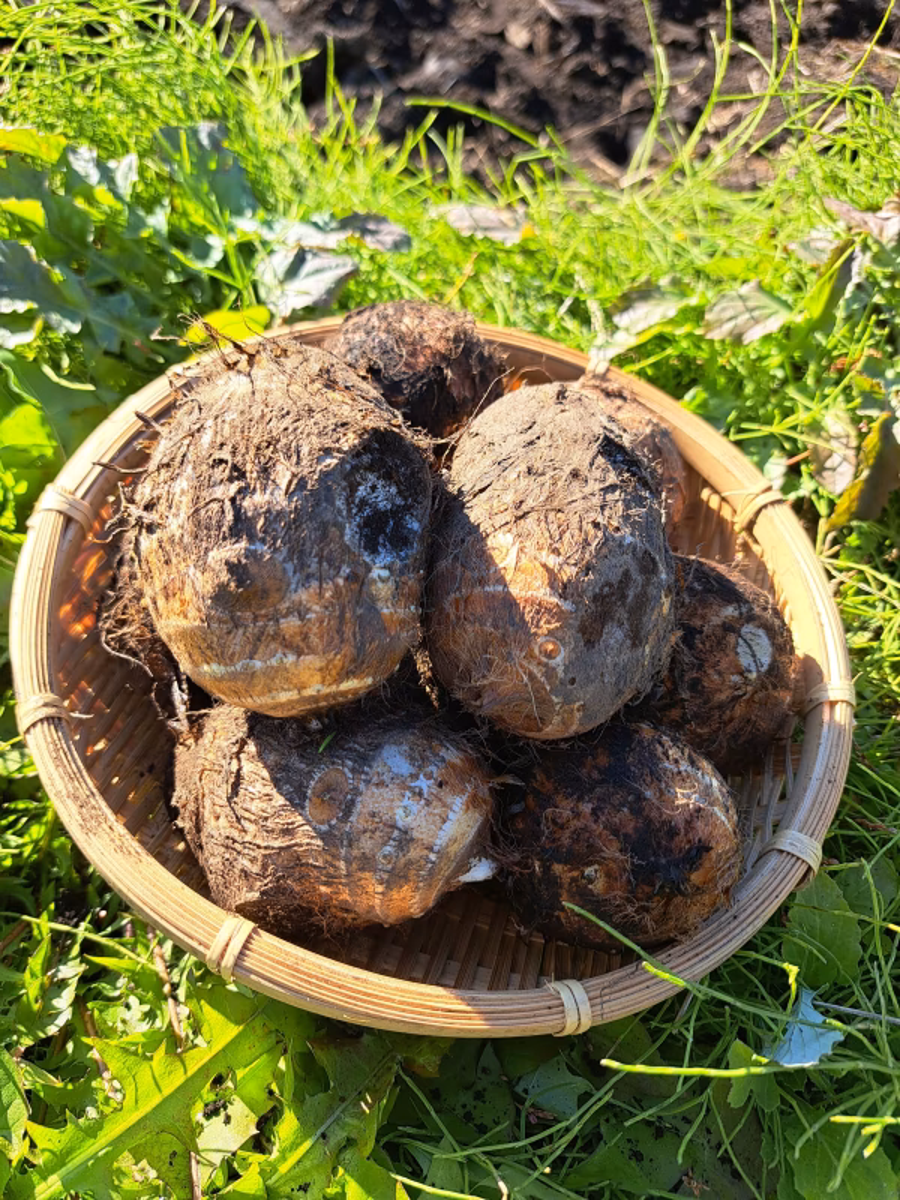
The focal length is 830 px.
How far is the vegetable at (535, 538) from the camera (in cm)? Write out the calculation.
Edge pixels: (553, 382), (553, 739)
True span ~ 12.3 cm
Apparent span = 739 - 382 = 357 px
Depth = focal length * true span / apparent span = 830 * 12.3 / 357 = 28.6 cm
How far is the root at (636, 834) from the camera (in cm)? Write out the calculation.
Edge pixels: (500, 834), (740, 834)
True span ~ 7.9 cm
Apparent span = 740 - 500 = 240 px
Depth = focal length * true span / apparent span = 830 * 7.9 / 240 = 27.3 cm
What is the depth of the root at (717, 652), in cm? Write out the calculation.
Edge pixels: (750, 580), (703, 756)
True span ~ 7.1 cm
Apparent span = sqrt((750 - 703)**2 + (756 - 580)**2) = 182 px
Depth = focal length * true span / apparent span = 830 * 7.1 / 182 = 32.4 cm
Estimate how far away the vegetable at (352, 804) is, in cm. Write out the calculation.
Edge pixels: (175, 817), (492, 817)
True span ~ 10.1 cm
Apparent span = 492 - 175 = 317 px
Depth = focal length * true span / apparent span = 830 * 10.1 / 317 = 26.4 cm
